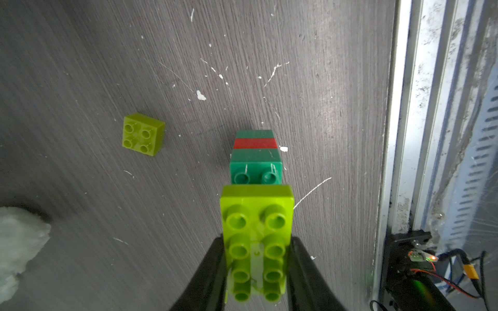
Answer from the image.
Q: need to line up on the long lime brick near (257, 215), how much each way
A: right by 2mm, up by 32mm
